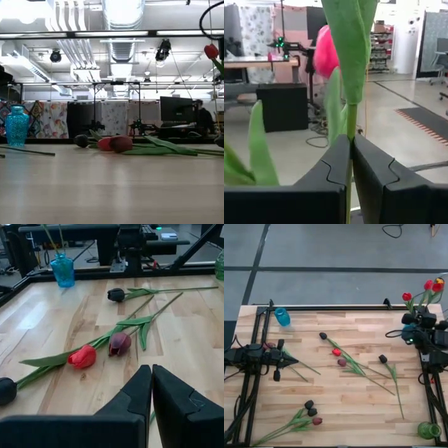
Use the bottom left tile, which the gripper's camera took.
Input: Question for the scene: gripper goes 4 inches ahead in its facing direction — is the dark maroon tulip at (119,343) still beyond it?
Output: yes
Input: Where along the depth axis is the red tulip at (82,356), counting from the camera?
Output: 12.3 inches
Input: Estimate how far the red tulip at (82,356) sits to the left or right of the gripper tips.
Output: 3.5 inches to the left
Input: State whether the dark maroon tulip at (119,343) appears left or right of the gripper.
Output: left
